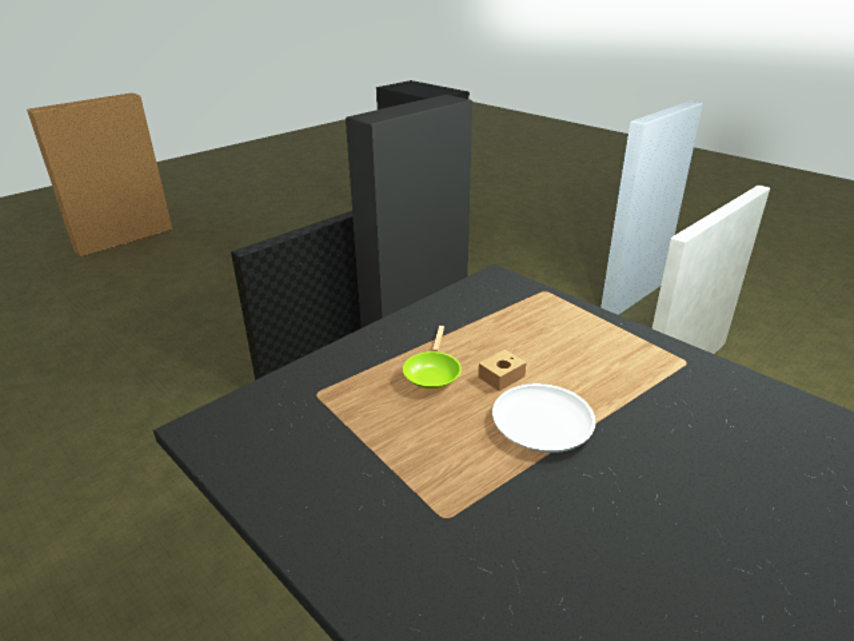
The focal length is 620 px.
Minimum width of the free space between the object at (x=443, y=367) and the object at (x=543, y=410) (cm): 9
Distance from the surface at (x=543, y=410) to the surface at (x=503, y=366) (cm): 13
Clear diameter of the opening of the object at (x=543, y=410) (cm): 16
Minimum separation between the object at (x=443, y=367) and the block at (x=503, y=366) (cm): 3
